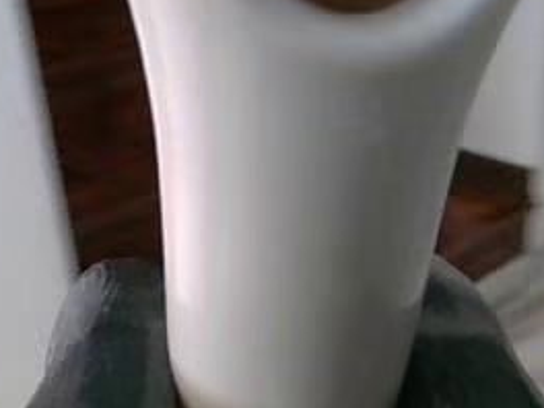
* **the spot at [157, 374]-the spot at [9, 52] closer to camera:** the spot at [157, 374]
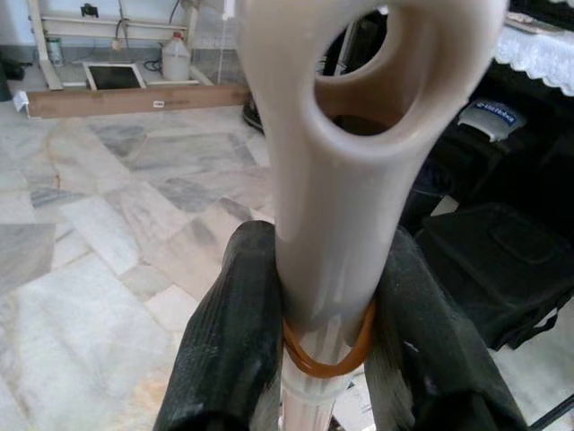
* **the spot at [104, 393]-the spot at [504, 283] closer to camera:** the spot at [104, 393]
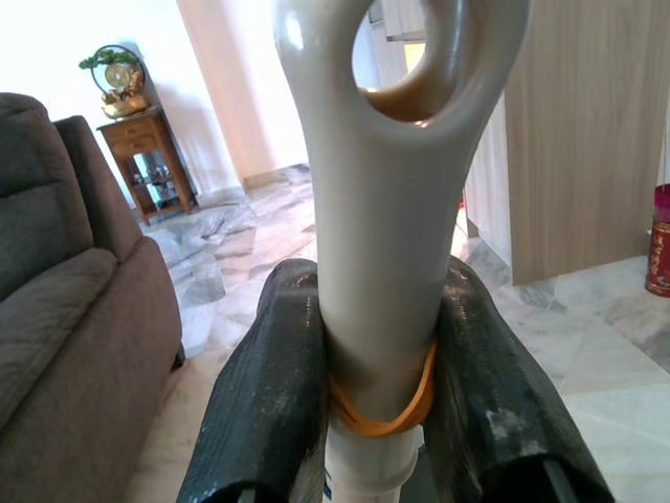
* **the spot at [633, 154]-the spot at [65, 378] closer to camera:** the spot at [65, 378]
